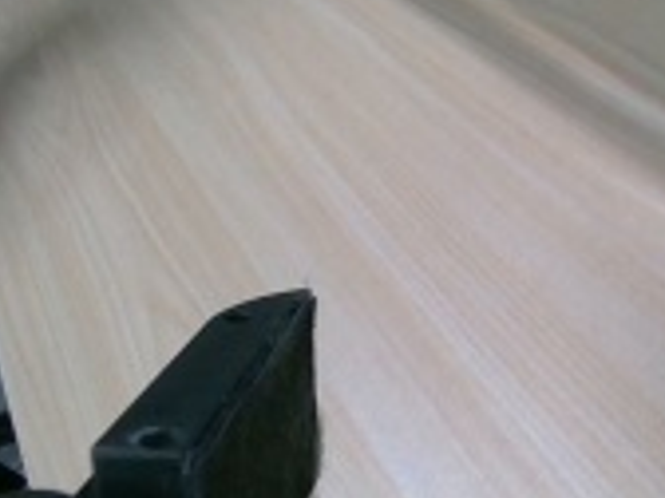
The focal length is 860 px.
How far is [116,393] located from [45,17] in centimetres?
29.0

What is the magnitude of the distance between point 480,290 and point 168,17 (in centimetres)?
25.5

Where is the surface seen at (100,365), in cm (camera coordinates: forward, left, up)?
(31.7, 7.8, -4.1)

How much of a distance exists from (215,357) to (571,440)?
12.3 centimetres

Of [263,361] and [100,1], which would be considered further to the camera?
[100,1]

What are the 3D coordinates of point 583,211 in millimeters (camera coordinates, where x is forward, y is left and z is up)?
(214, -64, 10)

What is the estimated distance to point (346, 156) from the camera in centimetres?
28.7

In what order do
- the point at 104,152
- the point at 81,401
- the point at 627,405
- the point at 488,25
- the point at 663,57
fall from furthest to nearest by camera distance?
the point at 104,152 > the point at 81,401 > the point at 488,25 > the point at 663,57 > the point at 627,405

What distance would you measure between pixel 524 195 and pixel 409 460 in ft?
0.25

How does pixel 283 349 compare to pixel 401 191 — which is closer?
pixel 283 349

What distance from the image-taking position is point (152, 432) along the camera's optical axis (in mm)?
73

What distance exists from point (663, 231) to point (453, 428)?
0.230 feet

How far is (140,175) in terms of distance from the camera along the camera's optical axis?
36.5cm

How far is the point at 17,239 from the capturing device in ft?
1.33

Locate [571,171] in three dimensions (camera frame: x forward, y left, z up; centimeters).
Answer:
(22.3, -6.4, 2.1)

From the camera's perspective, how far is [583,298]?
0.20 metres

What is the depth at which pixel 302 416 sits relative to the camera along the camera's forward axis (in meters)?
0.09

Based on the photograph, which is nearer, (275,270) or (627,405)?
(627,405)

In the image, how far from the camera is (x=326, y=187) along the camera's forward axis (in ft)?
0.94

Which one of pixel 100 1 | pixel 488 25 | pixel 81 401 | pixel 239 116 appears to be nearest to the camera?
pixel 488 25

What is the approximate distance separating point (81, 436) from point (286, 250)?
0.10 meters

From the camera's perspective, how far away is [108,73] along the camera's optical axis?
42.9 cm

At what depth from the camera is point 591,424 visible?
7.27 inches
